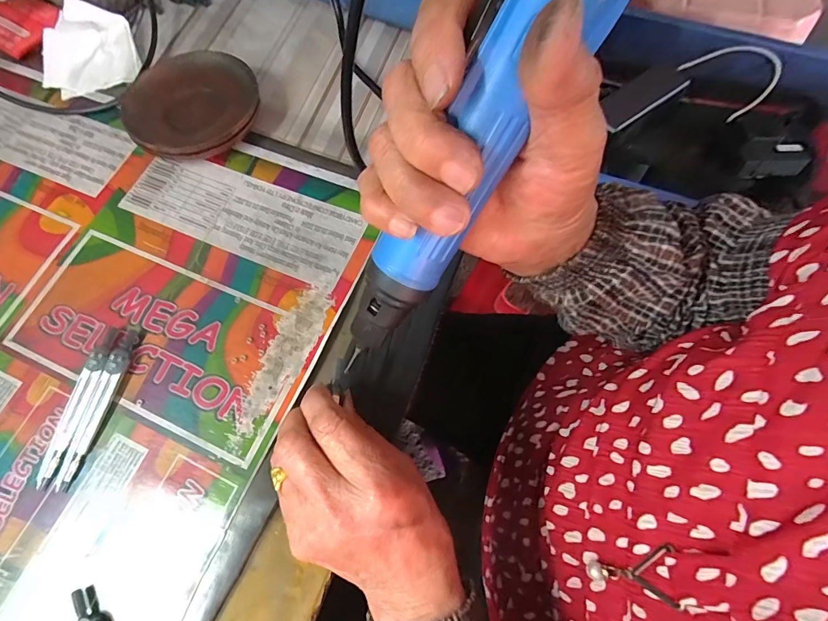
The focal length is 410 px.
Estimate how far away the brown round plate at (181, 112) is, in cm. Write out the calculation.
Endpoints: (119, 104), (259, 103)
Actual size ~ 12.5 cm
Apparent size = sqrt((259 - 119)**2 + (104 - 103)**2) = 140 px
Distance from the camera = focal length * actual size / apparent size = 410 * 12.5 / 140 = 36.6 cm
